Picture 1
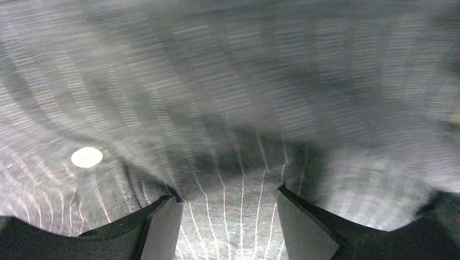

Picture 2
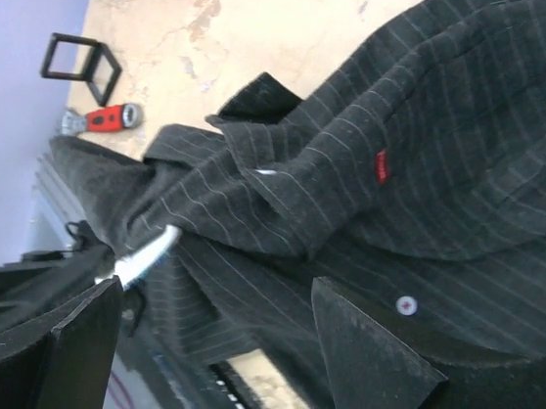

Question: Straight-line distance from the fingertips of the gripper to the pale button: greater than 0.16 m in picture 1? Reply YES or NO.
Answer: NO.

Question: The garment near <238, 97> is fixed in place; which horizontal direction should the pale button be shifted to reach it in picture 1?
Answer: Right.

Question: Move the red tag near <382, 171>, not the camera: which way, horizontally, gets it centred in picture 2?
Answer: Left.

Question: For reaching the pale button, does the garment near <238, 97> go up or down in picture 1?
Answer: Down.

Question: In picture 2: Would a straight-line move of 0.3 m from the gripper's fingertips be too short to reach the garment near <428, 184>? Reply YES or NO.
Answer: NO.

